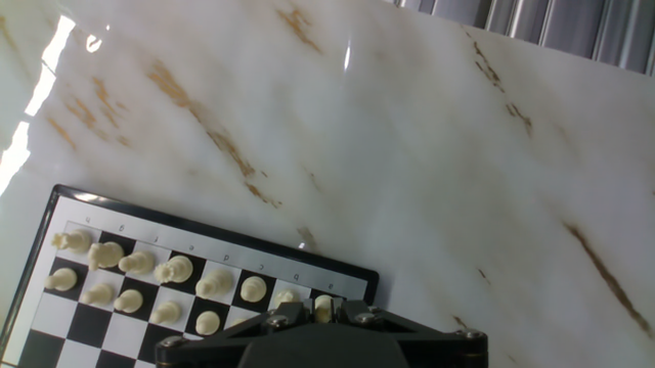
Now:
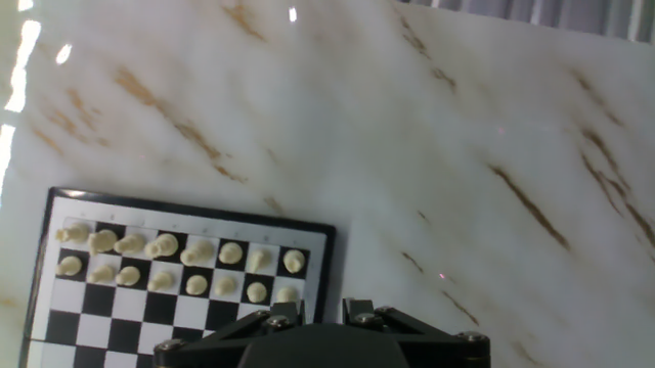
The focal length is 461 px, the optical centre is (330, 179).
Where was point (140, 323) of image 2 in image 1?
[134, 361]
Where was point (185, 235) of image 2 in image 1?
[203, 260]
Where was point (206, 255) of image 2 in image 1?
[224, 287]
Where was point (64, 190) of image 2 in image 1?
[71, 190]
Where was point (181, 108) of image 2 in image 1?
[218, 115]
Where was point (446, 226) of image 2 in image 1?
[507, 288]
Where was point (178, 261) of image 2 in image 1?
[191, 291]
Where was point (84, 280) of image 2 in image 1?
[76, 299]
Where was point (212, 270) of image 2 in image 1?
[228, 307]
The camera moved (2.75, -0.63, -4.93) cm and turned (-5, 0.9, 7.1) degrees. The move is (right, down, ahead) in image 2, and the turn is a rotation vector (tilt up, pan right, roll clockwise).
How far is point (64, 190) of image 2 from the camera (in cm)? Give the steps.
Same point in image 1: (71, 190)
Lens distortion: small
Corrected for the turn = (71, 190) rotated by (5, -0.9, -7.1) degrees = (63, 182)
Disparity in y = 182 - 190 = -8 px, too small to triangulate
Depth: about 34.0 cm
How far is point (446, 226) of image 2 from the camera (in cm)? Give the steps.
Same point in image 1: (507, 288)
Lens distortion: small
Corrected for the turn = (507, 288) rotated by (5, -0.9, -7.1) degrees = (506, 224)
Disparity in x = 506 - 446 = 60 px
Pixels from centre = 506 - 330 = 176 px
Depth = (focal length * move right - pixels from centre * move ahead) / disparity = (461 * 2.75 - 176 * (-4.93)) / 60 = (1267.75 - (-867.68)) / 60 = 2135.43 / 60 = 35.6 cm
